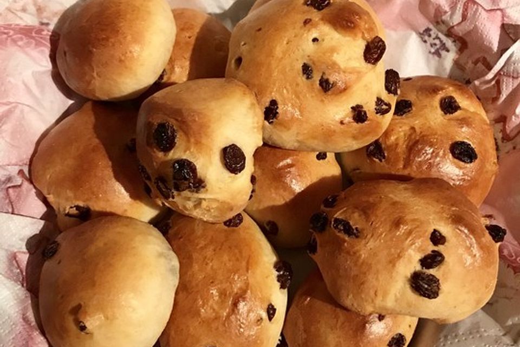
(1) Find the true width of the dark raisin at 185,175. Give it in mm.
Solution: 10 millimeters
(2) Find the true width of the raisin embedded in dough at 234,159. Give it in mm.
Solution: 9 millimeters
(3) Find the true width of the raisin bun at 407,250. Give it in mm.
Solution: 75 millimeters
